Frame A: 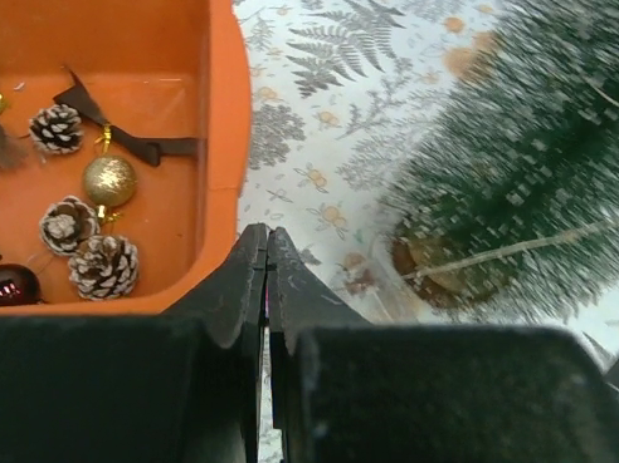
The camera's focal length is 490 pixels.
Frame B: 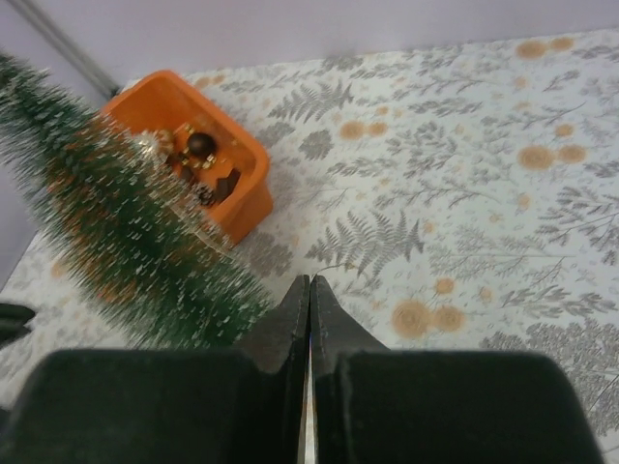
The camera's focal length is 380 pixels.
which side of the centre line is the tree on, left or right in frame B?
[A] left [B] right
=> A
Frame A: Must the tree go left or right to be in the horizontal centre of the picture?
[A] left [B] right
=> A
